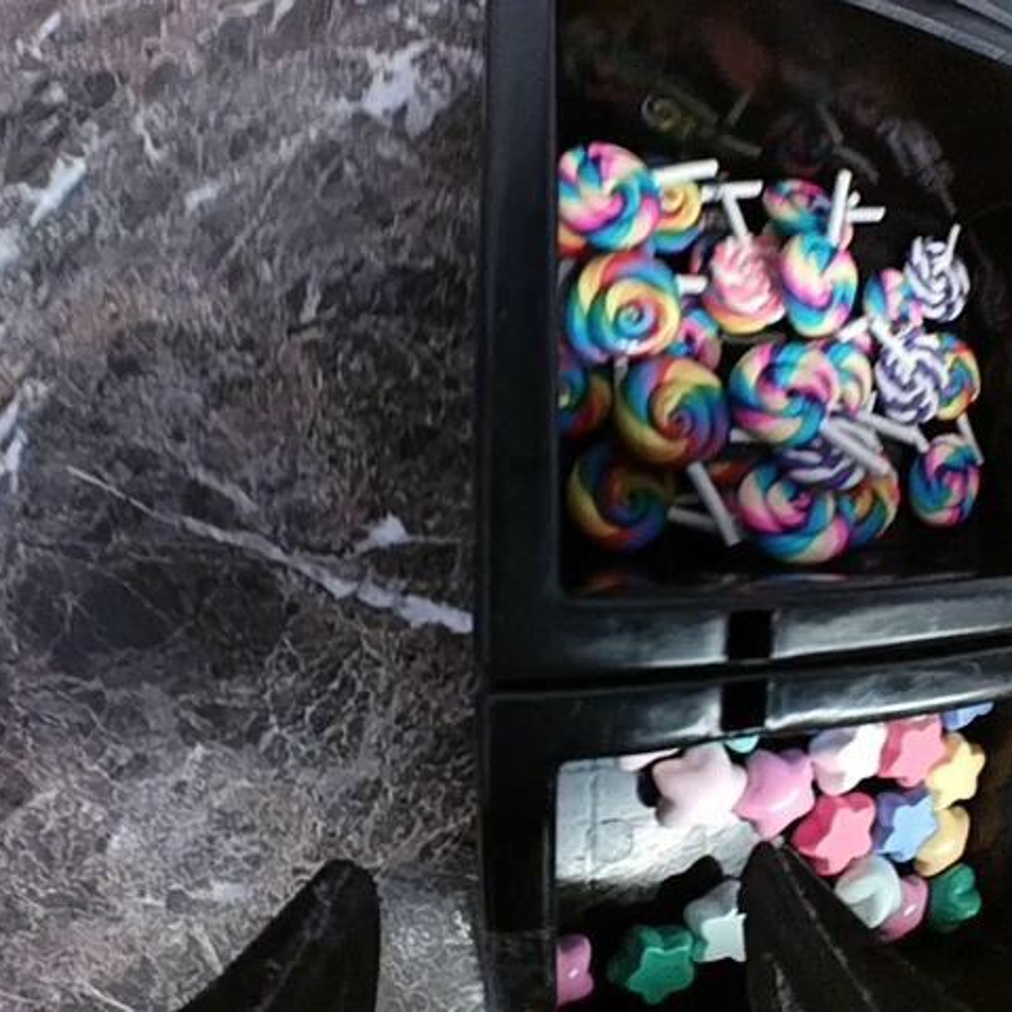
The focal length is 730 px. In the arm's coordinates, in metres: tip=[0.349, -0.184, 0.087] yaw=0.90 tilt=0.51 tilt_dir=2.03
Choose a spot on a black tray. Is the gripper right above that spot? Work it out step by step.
Black tray: pixel (972, 106)
Going straight down, the gripper lands at: (562, 892)
Error right in the picture ≈ 0.101 m
Error up in the picture ≈ 0.144 m
Picture right, in the arm's axes = (cos(yaw), sin(yaw)) = (cos(0.90), sin(0.90)) = (0.622, 0.783)
Picture up, in the arm's axes = (-sin(yaw), cos(yaw)) = (-0.783, 0.622)
Move = error right · picture right + error up · picture up = 0.101 · (0.622, 0.783) + 0.144 · (-0.783, 0.622) = (-0.050, 0.169) m
Target = tip + move = (0.349, -0.184) + (-0.050, 0.169) = (0.299, -0.015) m
Distance to move = √((-0.050)² + 0.169²) = 0.176 m
Lined up (within 0.02 m)? 0.176 ≥ 0.02, so no
